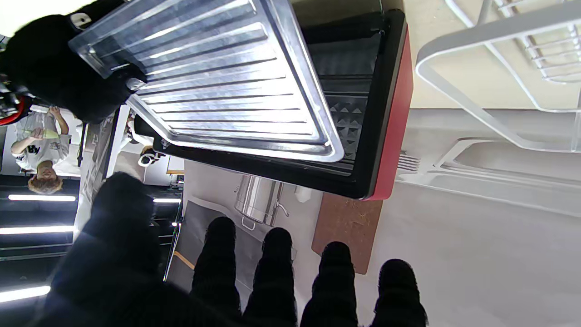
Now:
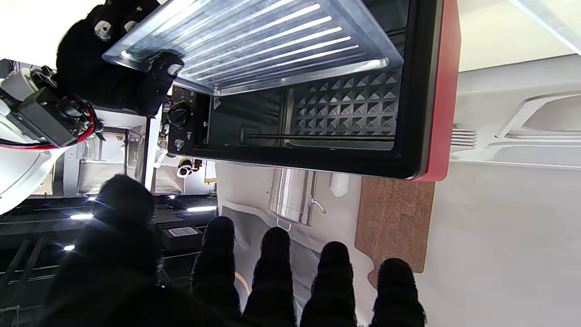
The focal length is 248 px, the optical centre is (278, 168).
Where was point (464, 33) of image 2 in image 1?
[417, 80]
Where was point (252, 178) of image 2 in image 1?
[221, 176]
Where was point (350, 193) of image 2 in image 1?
[312, 200]
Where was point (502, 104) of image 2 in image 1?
[441, 140]
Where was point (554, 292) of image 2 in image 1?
[463, 295]
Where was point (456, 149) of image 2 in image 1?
[402, 172]
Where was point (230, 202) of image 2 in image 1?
[196, 198]
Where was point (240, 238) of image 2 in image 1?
[202, 234]
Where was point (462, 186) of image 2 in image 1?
[404, 204]
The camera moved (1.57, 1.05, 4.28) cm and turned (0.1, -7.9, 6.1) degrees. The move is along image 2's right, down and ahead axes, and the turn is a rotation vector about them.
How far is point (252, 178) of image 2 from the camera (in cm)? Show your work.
Same point in image 1: (221, 176)
Lens distortion: small
With the camera's turn undone = (221, 176) rotated by (-0.1, 7.9, -6.1) degrees = (257, 180)
Parallax in x = 257 - 252 = 5 px, too small to triangulate
Estimated depth ~ 96.0 cm
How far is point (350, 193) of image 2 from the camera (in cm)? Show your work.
Same point in image 1: (312, 200)
Lens distortion: small
With the camera's turn undone = (312, 200) rotated by (-0.1, 7.9, -6.1) degrees = (351, 196)
Parallax in y = 196 - 193 = 3 px, too small to triangulate
Estimated depth ~ 59.0 cm
